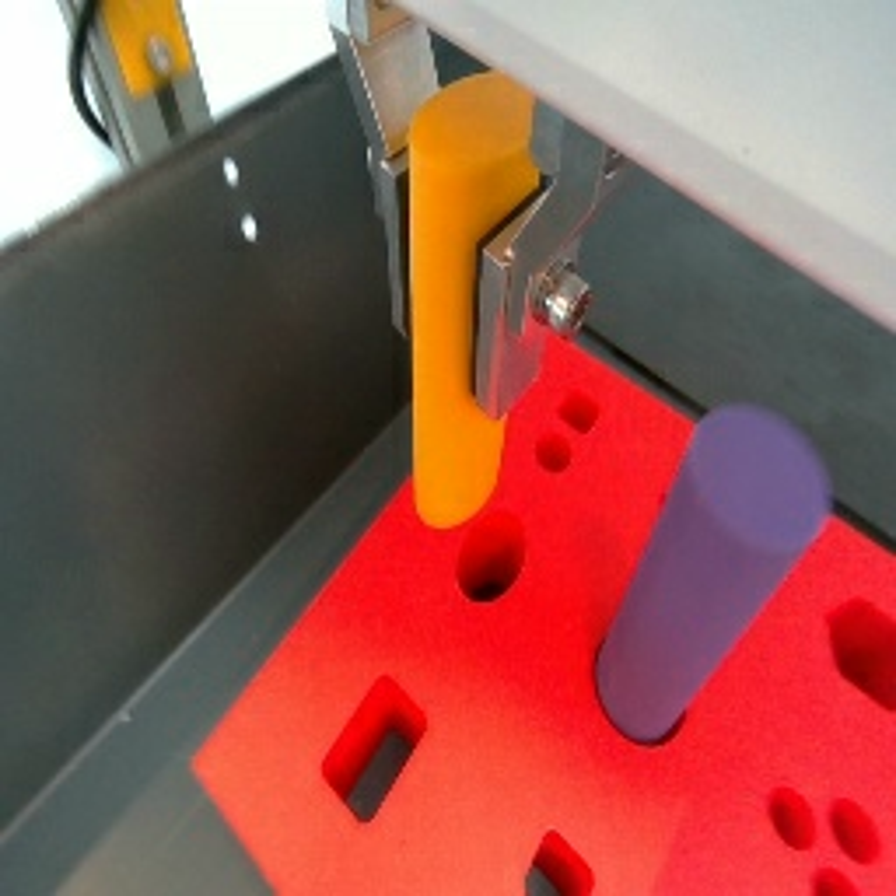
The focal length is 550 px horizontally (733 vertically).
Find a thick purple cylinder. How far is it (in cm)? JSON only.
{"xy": [747, 495], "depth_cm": 12.9}
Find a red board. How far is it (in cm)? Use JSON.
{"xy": [477, 645], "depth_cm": 21.6}
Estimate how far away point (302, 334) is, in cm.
27.6
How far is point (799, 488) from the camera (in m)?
0.13
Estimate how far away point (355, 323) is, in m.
0.30
